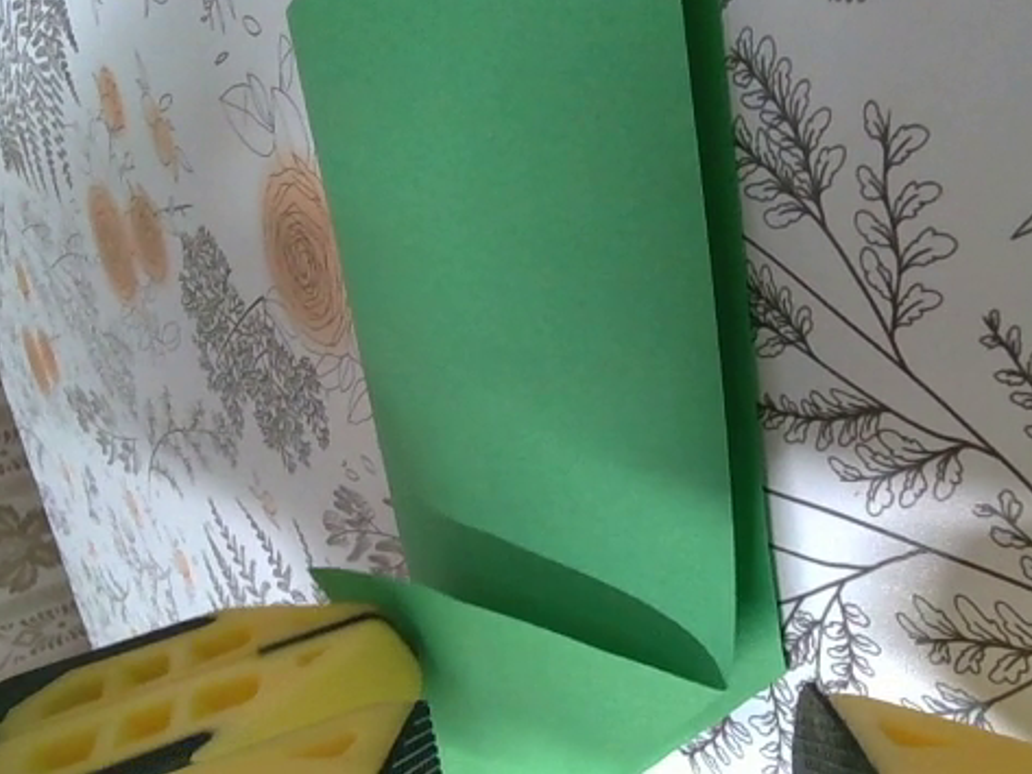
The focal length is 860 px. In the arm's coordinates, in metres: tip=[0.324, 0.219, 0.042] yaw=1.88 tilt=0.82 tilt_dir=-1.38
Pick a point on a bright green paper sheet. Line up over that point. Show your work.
Bright green paper sheet: pixel (511, 57)
Where the gripper would land: (778, 627)
Gap right in the image ~ -0.043 m
Gap up in the image ~ 0.072 m
Image right, in the arm's axes = (cos(yaw), sin(yaw)) = (cos(1.88), sin(1.88)) = (-0.304, 0.953)
Image up, in the arm's axes = (-sin(yaw), cos(yaw)) = (-0.953, -0.304)
Move = gap right * image right + gap up * image up = -0.043 * (-0.304, 0.953) + 0.072 * (-0.953, -0.304) = (-0.056, -0.063) m
New position = tip + move = (0.324, 0.219) + (-0.056, -0.063) = (0.268, 0.156) m
Distance to move = sqrt((-0.056)**2 + (-0.063)**2) = 0.084 m
Lined up before moving (within 0.02 m)? 0.084 >= 0.02, so no
